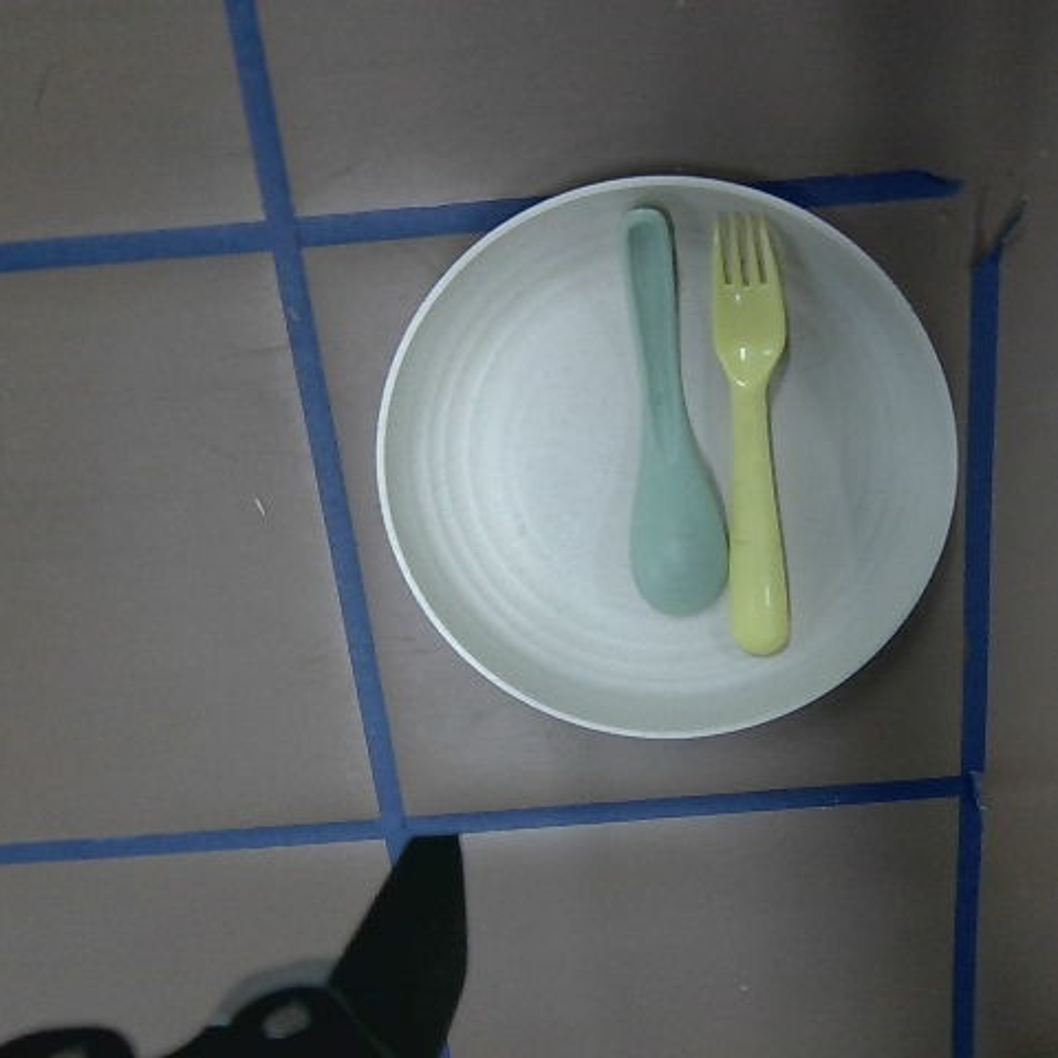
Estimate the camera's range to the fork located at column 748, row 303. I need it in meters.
0.356

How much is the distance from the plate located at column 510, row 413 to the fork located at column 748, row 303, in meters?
0.094

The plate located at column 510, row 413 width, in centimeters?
20.5

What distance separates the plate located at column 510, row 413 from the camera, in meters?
0.373

